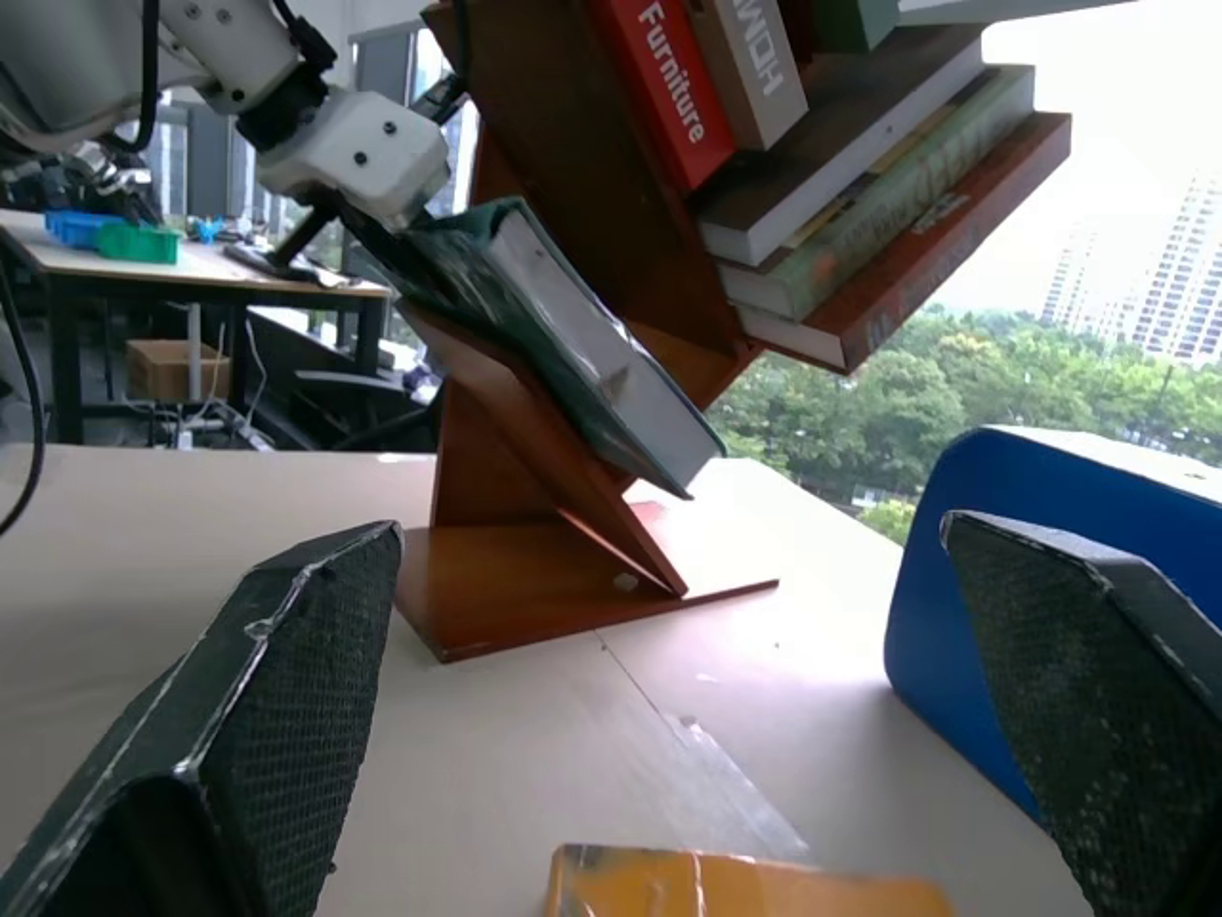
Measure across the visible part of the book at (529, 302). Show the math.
Real size ≈ 18.2 cm
Edges: (424, 218), (723, 456)
Size in pixels = √((723 - 424)² + (456 - 218)²) = 382 px
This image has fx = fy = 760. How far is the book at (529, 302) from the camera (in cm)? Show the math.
Depth = focal length × real size / size in pixels = 760 × 18.2 / 382 = 36.2 cm
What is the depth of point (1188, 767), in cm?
6.1
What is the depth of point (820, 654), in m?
0.471
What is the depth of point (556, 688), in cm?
40.0
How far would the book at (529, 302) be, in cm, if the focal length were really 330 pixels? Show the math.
Depth = focal length × real size / size in pixels = 330 × 18.2 / 382 = 15.7 cm
